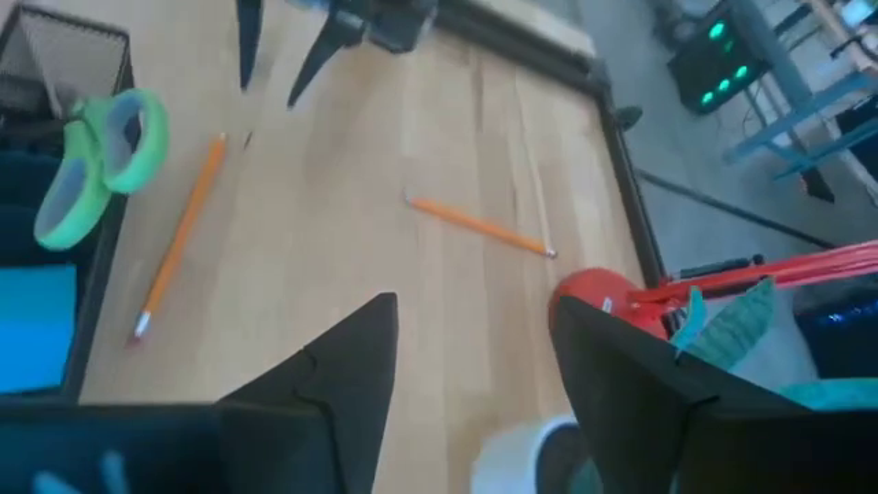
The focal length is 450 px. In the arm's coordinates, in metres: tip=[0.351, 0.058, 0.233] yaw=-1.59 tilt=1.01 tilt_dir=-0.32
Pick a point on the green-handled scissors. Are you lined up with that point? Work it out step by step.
Green-handled scissors: at (107, 166)
Spot straight below the gripper: (295, 458)
Gap right in the picture ~ -0.119 m
Gap up in the picture ~ 0.085 m
Picture right, in the arm's axes = (cos(yaw), sin(yaw)) = (cos(-1.59), sin(-1.59)) = (-0.019, -1.000)
Picture up, in the arm's axes = (-sin(yaw), cos(yaw)) = (1.000, -0.019)
Move = gap right * picture right + gap up * picture up = -0.119 * (-0.019, -1.000) + 0.085 * (1.000, -0.019) = (0.087, 0.117) m
Goal = tip + move = (0.351, 0.058) + (0.087, 0.117) = (0.438, 0.175) m
Distance to move = sqrt(0.087**2 + 0.117**2) = 0.146 m
Lined up (within 0.02 m)? 0.146 >= 0.02, so no
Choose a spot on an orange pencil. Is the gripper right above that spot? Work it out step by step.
Orange pencil: at (217, 148)
Spot straight below the gripper: (295, 458)
Gap right in the picture ~ -0.105 m
Gap up in the picture ~ 0.231 m
Picture right, in the arm's axes = (cos(yaw), sin(yaw)) = (cos(-1.59), sin(-1.59)) = (-0.019, -1.000)
Picture up, in the arm's axes = (-sin(yaw), cos(yaw)) = (1.000, -0.019)
Move = gap right * picture right + gap up * picture up = -0.105 * (-0.019, -1.000) + 0.231 * (1.000, -0.019) = (0.233, 0.101) m
Goal = tip + move = (0.351, 0.058) + (0.233, 0.101) = (0.584, 0.159) m
Distance to move = sqrt(0.233**2 + 0.101**2) = 0.254 m
Lined up (within 0.02 m)? 0.254 >= 0.02, so no
